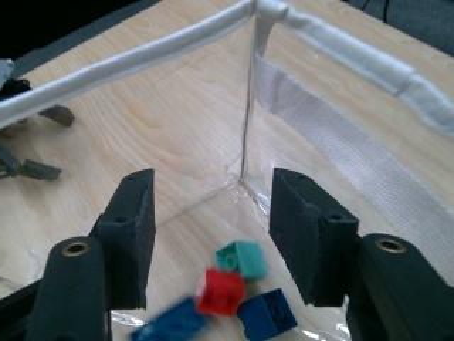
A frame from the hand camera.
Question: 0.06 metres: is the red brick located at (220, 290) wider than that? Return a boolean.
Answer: false

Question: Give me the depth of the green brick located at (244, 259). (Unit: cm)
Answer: It's about 26.5 centimetres away.

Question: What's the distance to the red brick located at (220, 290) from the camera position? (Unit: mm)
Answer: 235 millimetres from the camera.

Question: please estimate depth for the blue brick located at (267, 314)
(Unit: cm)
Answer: Approximately 23.7 centimetres.

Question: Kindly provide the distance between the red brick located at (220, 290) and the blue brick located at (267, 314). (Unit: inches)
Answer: It's about 1.6 inches.

